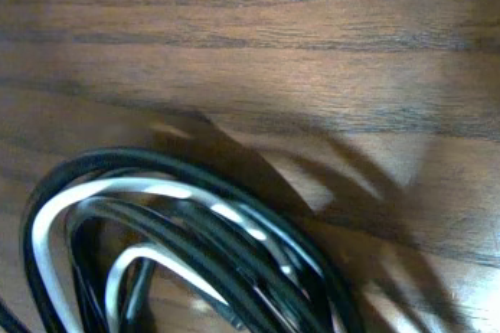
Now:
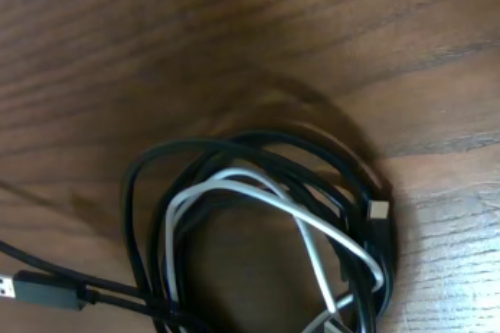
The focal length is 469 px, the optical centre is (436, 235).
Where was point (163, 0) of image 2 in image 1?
out of view
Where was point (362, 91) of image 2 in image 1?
out of view
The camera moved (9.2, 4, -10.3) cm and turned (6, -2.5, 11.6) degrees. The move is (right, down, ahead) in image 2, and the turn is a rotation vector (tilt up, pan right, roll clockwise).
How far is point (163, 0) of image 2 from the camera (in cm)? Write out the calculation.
Match in image 1: out of view, so can't triangulate
Depth by eye ≈ 17.8 cm
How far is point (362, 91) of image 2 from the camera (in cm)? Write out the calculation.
Match in image 1: out of view, so can't triangulate
Depth by eye ≈ 16.7 cm
